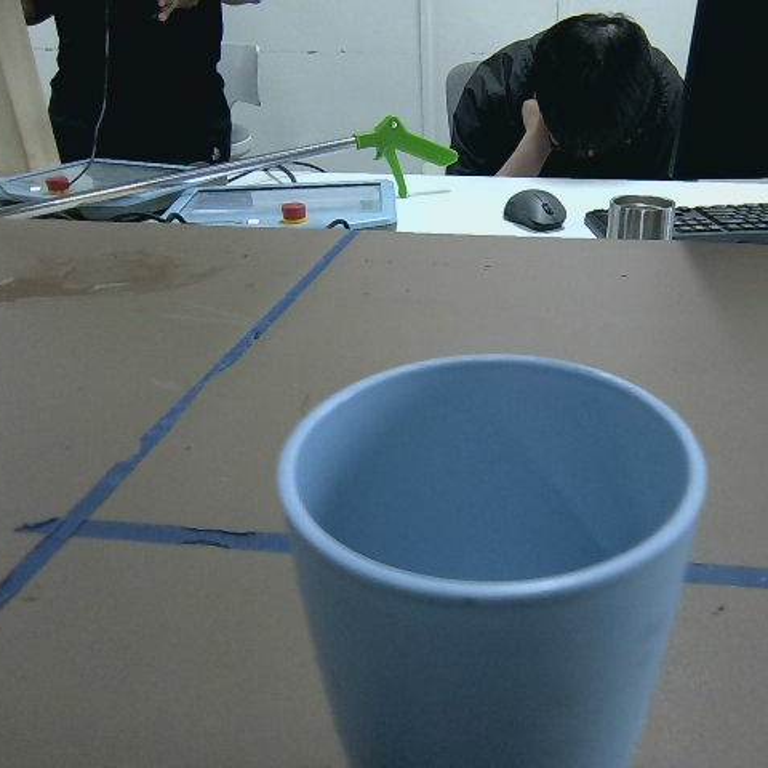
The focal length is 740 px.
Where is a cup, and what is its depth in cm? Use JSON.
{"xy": [493, 508], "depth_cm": 17.5}
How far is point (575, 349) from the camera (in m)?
0.432
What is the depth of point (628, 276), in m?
0.544
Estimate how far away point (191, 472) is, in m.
0.319
